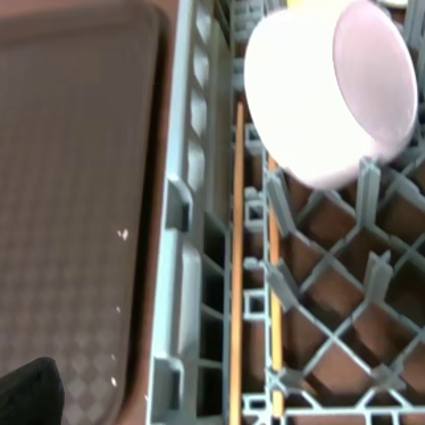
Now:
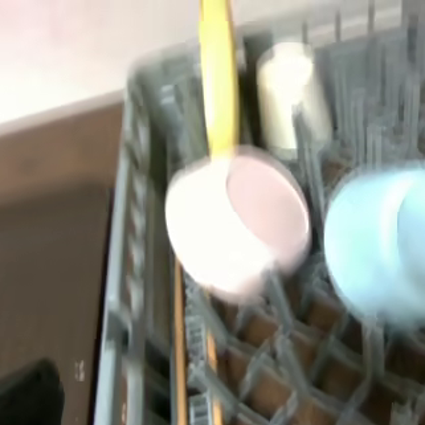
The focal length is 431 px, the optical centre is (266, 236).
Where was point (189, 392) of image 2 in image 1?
[246, 276]
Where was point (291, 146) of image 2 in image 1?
out of view
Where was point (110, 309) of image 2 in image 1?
[170, 179]
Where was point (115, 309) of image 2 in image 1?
[176, 180]
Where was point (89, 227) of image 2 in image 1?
[133, 58]
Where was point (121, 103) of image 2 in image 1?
out of view
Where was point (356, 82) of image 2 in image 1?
out of view
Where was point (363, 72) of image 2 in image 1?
out of view
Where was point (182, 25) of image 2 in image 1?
out of view
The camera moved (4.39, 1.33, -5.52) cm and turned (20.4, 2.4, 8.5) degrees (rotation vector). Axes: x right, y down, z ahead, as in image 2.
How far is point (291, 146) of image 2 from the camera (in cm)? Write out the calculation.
Match in image 1: out of view, so can't triangulate
Depth ≈ 43.5 cm
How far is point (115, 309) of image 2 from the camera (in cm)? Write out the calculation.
Match in image 1: (176, 180)
Lens distortion: small
Corrected for the turn = (176, 180) rotated by (-20.4, -2.4, -8.5) degrees = (159, 351)
Parallax in x = 159 − 115 = 44 px
Pixels from centre = 159 − 266 = -107 px
Depth = (focal length × move right − pixels from centre × move ahead) ÷ parallax = (431 × 4.39 − (-107) × (-5.52)) ÷ 44 = (1892.09 − 590.64) ÷ 44 = 1301.45 ÷ 44 = 29.6 cm
